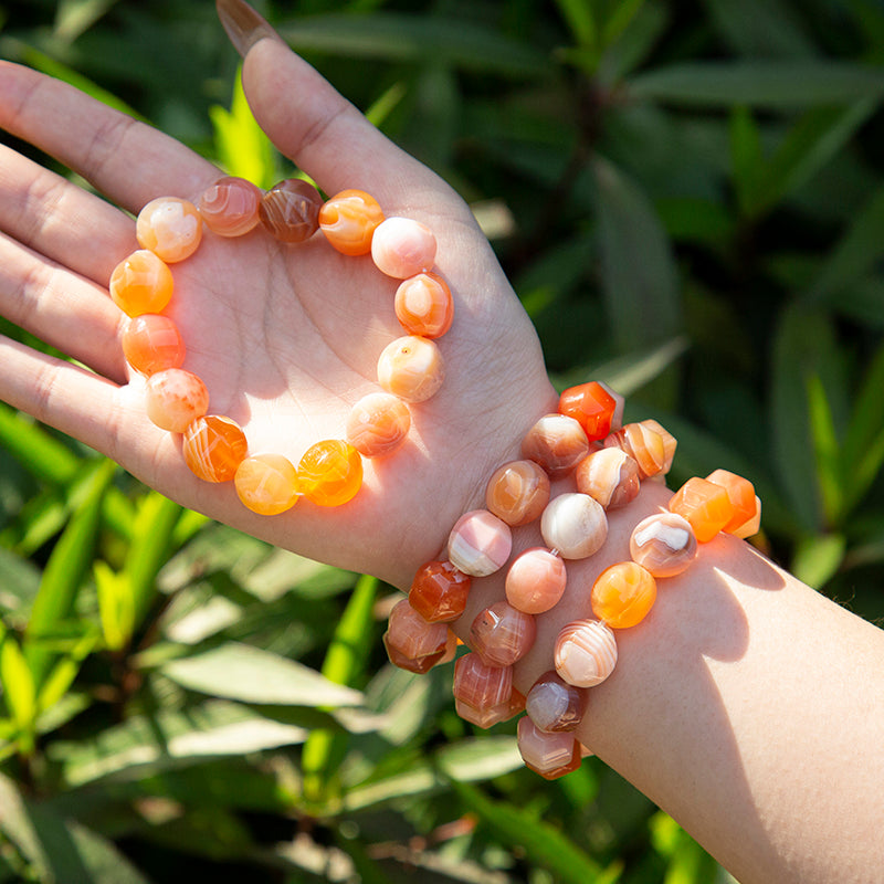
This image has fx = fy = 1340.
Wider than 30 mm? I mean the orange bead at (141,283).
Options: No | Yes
No

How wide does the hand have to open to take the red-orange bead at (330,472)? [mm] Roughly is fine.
14 mm.

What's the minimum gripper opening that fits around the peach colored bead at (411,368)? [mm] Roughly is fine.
14 mm.

